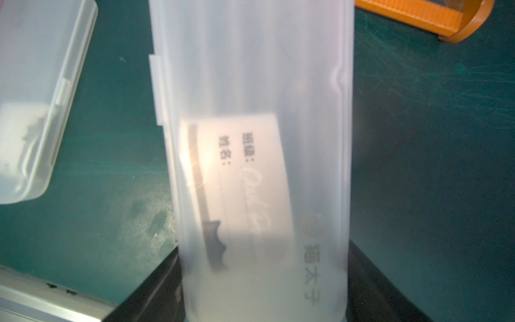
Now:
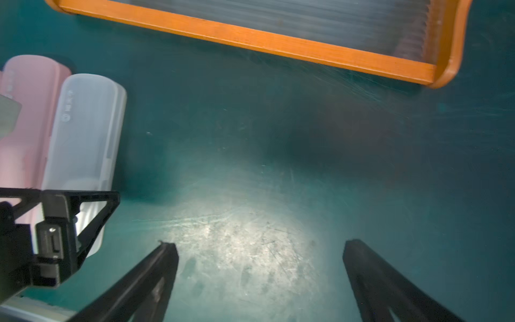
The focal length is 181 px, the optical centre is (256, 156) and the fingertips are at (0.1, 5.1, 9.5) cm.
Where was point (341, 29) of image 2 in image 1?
out of view
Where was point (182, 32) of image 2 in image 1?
out of view
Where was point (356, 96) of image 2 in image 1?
[370, 45]
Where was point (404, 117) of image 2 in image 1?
[419, 74]
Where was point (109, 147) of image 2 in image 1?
[69, 65]
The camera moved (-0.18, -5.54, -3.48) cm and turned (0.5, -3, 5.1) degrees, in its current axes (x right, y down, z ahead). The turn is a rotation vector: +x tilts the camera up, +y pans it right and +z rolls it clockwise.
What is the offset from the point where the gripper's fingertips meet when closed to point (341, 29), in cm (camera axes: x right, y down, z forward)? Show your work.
Same point in image 1: out of view, so can't triangulate
Depth ≈ 23.2 cm
Right of the camera ≈ 11.0 cm
Down from the camera ≈ -15.2 cm
Offset = (right, down, depth) − fingertips = (11.0, -15.2, 23.2) − (0.1, 5.1, 9.5) = (10.9, -20.3, 13.7) cm
Between the fingers? no
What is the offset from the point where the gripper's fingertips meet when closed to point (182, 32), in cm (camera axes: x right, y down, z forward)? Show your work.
Same point in image 1: out of view, so can't triangulate
Depth ≈ 22.8 cm
Right of the camera ≈ -9.3 cm
Down from the camera ≈ -14.6 cm
Offset = (right, down, depth) − fingertips = (-9.3, -14.6, 22.8) − (0.1, 5.1, 9.5) = (-9.4, -19.7, 13.3) cm
Between the fingers? no
